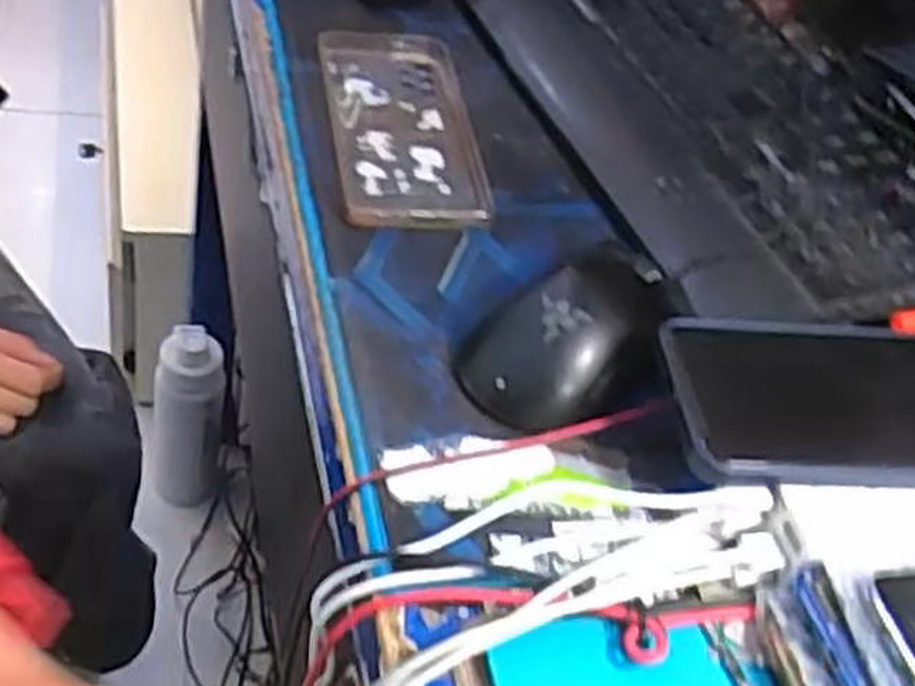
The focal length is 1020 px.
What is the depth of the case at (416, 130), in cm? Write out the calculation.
Edges: (405, 34), (405, 228)
Physical size: about 10.7 cm
Size in the image = 228 - 34 = 194 px
Distance from the camera = focal length * physical size / size in the image = 1020 * 10.7 / 194 = 56.3 cm
